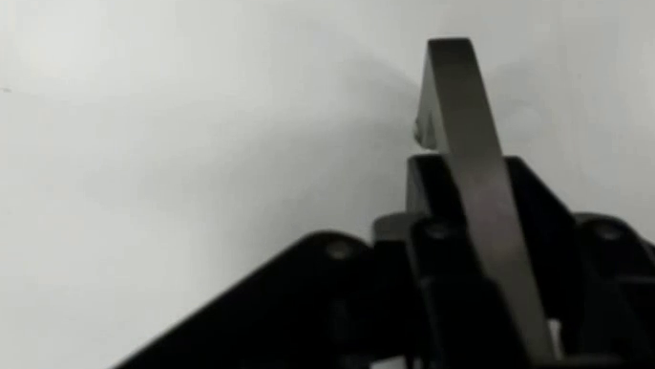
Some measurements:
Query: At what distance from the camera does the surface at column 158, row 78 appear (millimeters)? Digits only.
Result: 211
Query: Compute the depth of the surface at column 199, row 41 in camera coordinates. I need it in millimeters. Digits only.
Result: 218
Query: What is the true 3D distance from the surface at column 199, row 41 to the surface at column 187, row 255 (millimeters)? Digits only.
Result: 74
